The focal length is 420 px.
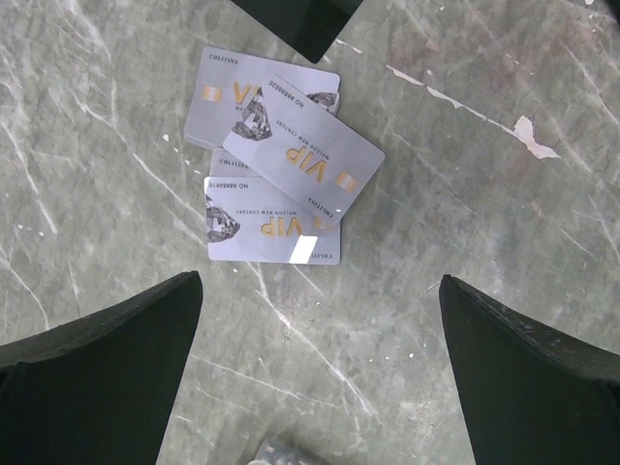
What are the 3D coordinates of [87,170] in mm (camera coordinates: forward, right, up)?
(283, -146, 41)

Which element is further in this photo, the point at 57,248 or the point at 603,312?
the point at 57,248

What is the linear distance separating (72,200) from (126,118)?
0.219ft

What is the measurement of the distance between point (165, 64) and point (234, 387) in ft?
0.703

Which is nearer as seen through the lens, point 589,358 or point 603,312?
point 589,358

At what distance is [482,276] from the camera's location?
0.825 feet

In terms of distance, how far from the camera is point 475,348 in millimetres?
110

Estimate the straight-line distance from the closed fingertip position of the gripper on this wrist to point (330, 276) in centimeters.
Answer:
11.8

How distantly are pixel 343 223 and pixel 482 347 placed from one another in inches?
6.43

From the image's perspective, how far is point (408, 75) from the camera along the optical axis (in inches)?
9.64

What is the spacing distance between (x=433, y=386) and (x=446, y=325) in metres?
0.146

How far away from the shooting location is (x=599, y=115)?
0.756ft

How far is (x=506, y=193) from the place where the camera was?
0.799 ft

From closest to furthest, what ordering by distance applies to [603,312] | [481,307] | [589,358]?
[589,358], [481,307], [603,312]

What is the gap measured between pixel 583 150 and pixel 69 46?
1.064ft

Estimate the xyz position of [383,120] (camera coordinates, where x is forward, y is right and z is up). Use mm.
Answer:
(250, 44, 67)

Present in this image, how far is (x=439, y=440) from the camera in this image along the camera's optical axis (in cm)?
26.8

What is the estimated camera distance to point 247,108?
0.838 feet

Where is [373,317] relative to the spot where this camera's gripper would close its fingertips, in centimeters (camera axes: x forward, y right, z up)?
(11.6, 3.7, -3.6)

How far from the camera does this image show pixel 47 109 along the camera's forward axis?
283 mm

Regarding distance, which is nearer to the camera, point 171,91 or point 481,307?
point 481,307

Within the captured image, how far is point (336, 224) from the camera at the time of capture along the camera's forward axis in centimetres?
25.4

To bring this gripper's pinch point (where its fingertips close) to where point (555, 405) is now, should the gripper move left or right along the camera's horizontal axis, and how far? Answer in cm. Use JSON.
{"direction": "right", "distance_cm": 3.9}

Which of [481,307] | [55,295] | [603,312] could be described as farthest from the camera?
[55,295]

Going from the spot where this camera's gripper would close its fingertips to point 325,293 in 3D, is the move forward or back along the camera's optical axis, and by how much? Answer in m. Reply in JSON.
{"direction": "forward", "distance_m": 0.119}

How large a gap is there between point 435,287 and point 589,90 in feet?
0.476

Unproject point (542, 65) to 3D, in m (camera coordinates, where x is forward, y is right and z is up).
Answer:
(0.232, 0.135, 0.097)
